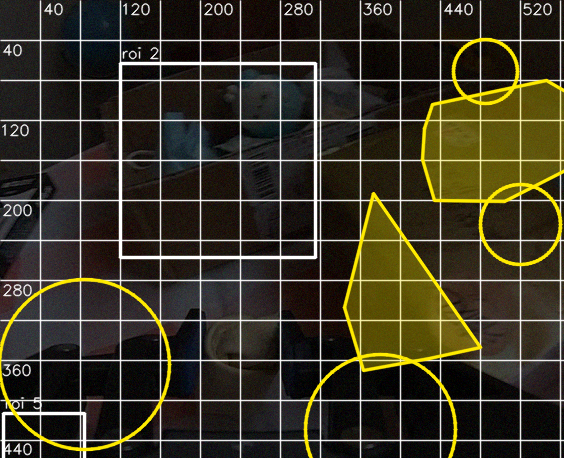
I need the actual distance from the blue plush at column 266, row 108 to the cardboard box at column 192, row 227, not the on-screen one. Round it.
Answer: approx. 4 inches
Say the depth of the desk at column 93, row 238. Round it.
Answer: approx. 11 inches
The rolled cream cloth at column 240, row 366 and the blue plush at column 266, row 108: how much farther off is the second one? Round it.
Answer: approx. 5 inches
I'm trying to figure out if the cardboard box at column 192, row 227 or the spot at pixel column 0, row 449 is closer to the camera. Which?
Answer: the spot at pixel column 0, row 449
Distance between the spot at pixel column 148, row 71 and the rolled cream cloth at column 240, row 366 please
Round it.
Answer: approx. 44 inches
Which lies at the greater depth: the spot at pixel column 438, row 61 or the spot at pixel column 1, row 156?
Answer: the spot at pixel column 1, row 156
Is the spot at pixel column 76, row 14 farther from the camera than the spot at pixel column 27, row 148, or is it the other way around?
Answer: the spot at pixel column 27, row 148
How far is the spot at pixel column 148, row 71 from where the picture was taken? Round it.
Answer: approx. 42 inches
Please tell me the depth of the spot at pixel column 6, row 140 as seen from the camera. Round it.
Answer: approx. 39 inches
